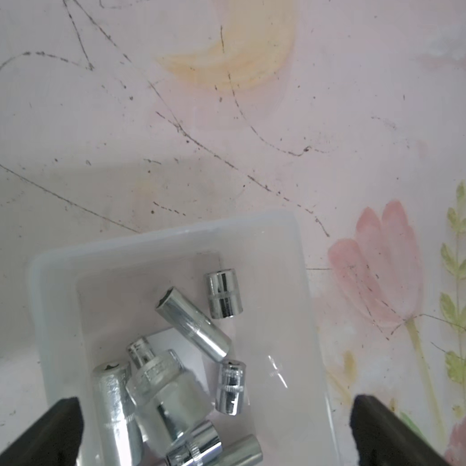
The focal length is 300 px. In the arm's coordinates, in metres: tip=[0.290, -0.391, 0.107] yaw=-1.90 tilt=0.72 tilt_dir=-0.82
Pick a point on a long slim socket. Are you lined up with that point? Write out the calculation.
Long slim socket: pixel (175, 308)
Spot straight below the gripper: (163, 364)
Error right in the picture ~ 0.006 m
Error up in the picture ~ 0.028 m
Picture right, in the arm's axes = (cos(yaw), sin(yaw)) = (cos(-1.90), sin(-1.90)) = (-0.323, -0.946)
Picture up, in the arm's axes = (-sin(yaw), cos(yaw)) = (0.946, -0.323)
Move = error right * picture right + error up * picture up = 0.006 * (-0.323, -0.946) + 0.028 * (0.946, -0.323) = (0.025, -0.015) m
Target = tip + move = (0.290, -0.391) + (0.025, -0.015) = (0.315, -0.406) m
Length of the move = sqrt(0.025**2 + (-0.015)**2) = 0.029 m
Lined up (within 0.02 m)? 0.029 >= 0.02, so no
